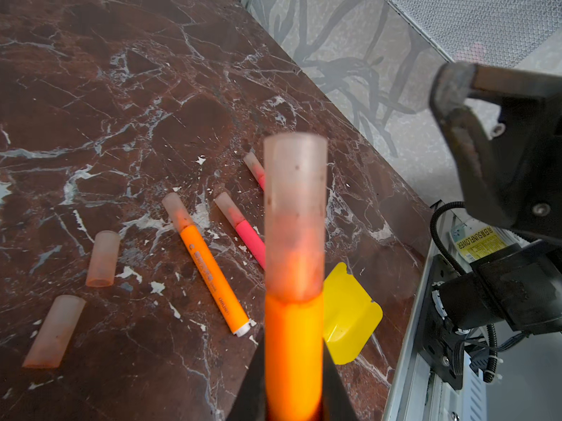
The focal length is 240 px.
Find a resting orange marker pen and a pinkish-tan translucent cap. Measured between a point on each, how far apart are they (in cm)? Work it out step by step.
Resting orange marker pen: pixel (215, 280), depth ≈ 20.3 cm
Pinkish-tan translucent cap: pixel (177, 211), depth ≈ 21.8 cm
Difference across the image ≈ 6.7 cm
Depth difference = 21.8 − 20.3 = 1.5 cm
Distance = √(difference across the image² + depth difference²) = √(6.7² + 1.5²) = 6.9 cm
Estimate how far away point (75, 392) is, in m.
0.141
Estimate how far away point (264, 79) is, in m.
0.460
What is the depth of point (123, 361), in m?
0.158
